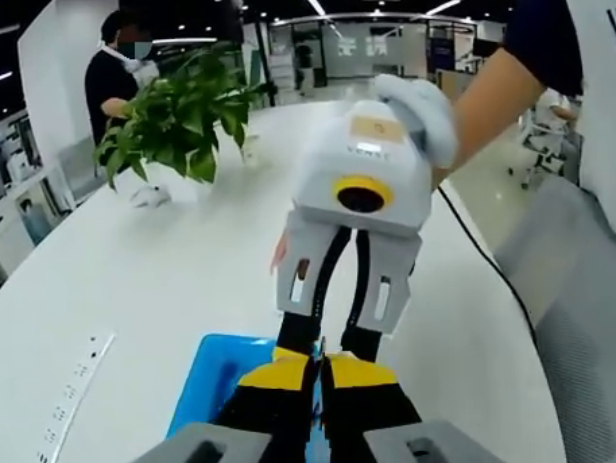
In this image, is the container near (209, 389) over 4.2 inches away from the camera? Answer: yep
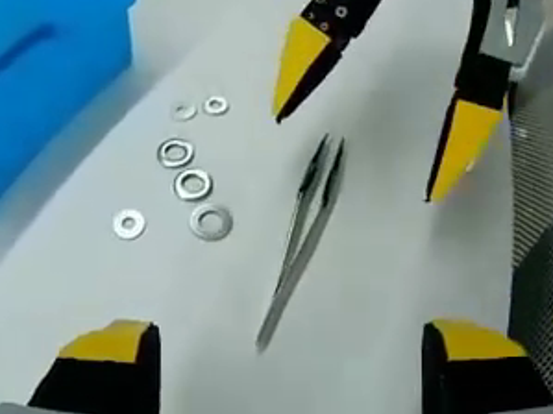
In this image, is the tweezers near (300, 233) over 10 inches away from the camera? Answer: nope
